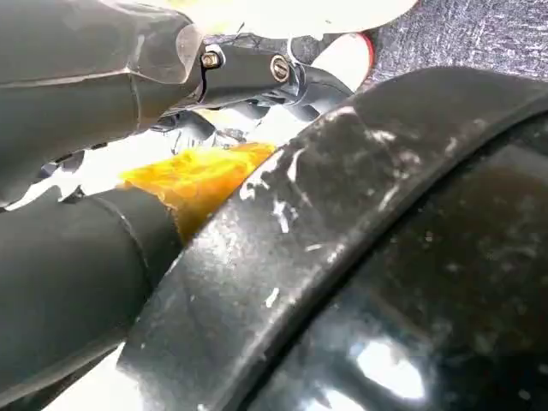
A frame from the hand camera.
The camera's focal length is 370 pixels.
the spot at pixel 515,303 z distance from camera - 2.8 centimetres.
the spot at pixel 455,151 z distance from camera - 3.6 centimetres.
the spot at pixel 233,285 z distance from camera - 3.6 centimetres.
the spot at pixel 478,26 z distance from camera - 46.1 centimetres.
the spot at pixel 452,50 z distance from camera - 48.2 centimetres.
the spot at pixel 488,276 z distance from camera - 3.0 centimetres.
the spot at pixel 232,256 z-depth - 3.8 centimetres.
